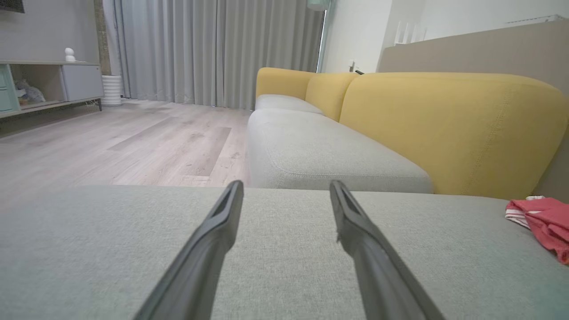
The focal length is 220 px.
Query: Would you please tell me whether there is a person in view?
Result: No, there is no person in view.
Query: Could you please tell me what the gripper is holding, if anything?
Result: The gripper isn't holding anything between its fingers.
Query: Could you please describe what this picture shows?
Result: The picture shows a living room seen from a gripper's camera, with a grey and yellow sofa, a pale wood floor, grey curtains and a low cabinet on the left.
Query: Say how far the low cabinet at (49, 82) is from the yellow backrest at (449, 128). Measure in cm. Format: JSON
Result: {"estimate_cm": 286.2}
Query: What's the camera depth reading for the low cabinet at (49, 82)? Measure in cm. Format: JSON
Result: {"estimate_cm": 176.5}
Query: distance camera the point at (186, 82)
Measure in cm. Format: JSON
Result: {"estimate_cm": 325.1}
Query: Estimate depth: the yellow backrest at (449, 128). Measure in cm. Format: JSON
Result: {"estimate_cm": 70.5}
